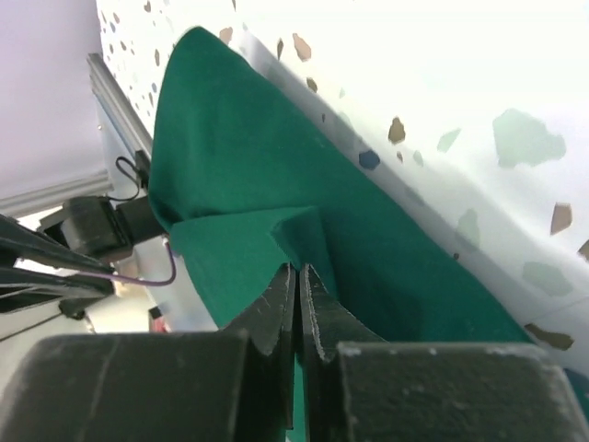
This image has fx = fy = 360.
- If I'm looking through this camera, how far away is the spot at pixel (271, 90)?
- Roughly 21.4 centimeters from the viewpoint.
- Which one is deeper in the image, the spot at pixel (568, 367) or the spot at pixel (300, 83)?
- The spot at pixel (300, 83) is more distant.
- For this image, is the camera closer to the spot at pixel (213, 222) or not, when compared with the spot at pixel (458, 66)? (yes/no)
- no
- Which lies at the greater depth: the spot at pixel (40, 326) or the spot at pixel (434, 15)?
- The spot at pixel (40, 326) is further away.
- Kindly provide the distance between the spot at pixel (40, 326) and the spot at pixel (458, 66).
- About 281.7 centimeters.
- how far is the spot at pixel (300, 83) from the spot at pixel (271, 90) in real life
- It's about 2.5 centimeters.
